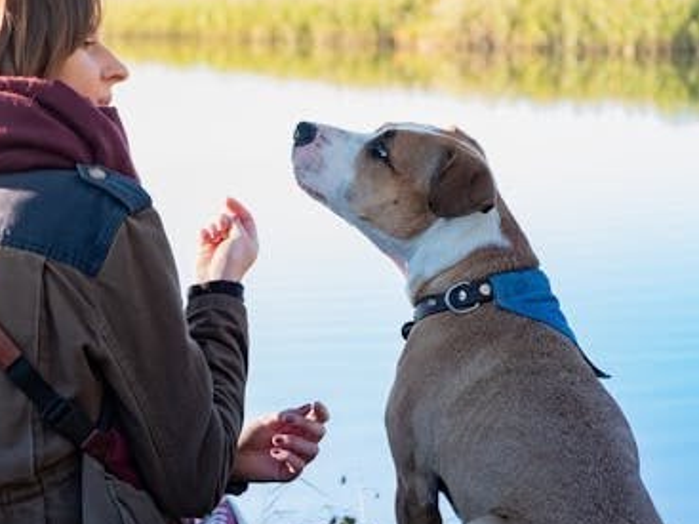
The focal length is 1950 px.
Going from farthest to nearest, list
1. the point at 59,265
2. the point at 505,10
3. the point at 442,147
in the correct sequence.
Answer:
the point at 505,10
the point at 442,147
the point at 59,265

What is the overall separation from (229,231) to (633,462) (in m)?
1.18

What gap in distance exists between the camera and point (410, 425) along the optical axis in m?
4.73

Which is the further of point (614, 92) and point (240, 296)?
point (614, 92)

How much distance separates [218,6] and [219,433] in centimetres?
3343

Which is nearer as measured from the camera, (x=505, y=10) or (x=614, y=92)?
(x=614, y=92)

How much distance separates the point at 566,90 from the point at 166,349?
23573mm

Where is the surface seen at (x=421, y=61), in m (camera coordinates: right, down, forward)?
(1.19, -3.28, 32.03)

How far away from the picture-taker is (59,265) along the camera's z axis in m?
4.15

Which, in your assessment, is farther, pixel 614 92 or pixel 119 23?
pixel 119 23

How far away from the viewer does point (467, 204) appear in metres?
4.89

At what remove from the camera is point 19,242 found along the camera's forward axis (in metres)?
4.16

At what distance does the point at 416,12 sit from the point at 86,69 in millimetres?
30646

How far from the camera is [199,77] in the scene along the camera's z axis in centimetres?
2904

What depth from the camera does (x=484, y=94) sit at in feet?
86.5

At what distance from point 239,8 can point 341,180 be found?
106 feet

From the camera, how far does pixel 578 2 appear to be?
1245 inches

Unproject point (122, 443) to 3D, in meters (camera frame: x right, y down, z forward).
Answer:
(-0.51, 0.41, 4.34)

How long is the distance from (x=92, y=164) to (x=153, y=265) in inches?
12.5

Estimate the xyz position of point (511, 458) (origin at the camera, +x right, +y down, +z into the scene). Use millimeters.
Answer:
(356, 432, 4314)

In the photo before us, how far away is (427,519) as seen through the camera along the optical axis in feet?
15.3

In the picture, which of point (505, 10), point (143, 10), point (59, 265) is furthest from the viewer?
point (143, 10)

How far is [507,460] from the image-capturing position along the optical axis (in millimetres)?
4317
